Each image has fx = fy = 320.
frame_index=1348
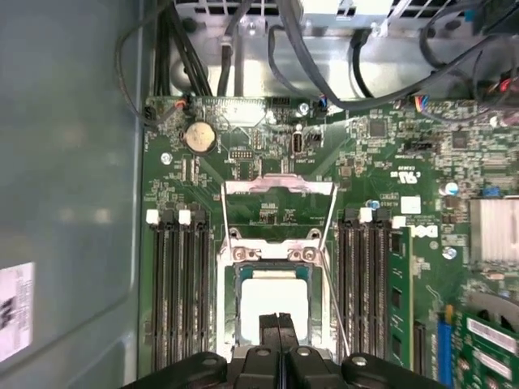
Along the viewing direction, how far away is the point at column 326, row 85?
~0.186 m

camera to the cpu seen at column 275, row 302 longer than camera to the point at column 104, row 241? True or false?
true

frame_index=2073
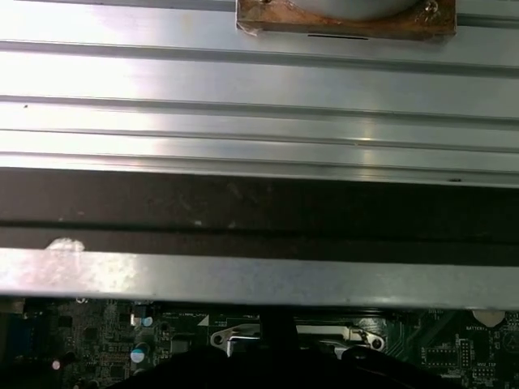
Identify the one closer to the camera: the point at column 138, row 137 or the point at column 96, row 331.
the point at column 96, row 331

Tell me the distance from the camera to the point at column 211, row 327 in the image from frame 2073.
~0.190 m

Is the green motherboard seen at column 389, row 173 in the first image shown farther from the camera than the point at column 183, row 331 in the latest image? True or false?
true

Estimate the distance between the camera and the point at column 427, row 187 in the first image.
~0.222 m

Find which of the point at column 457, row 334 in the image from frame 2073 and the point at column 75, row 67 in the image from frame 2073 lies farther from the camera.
the point at column 75, row 67 in the image from frame 2073

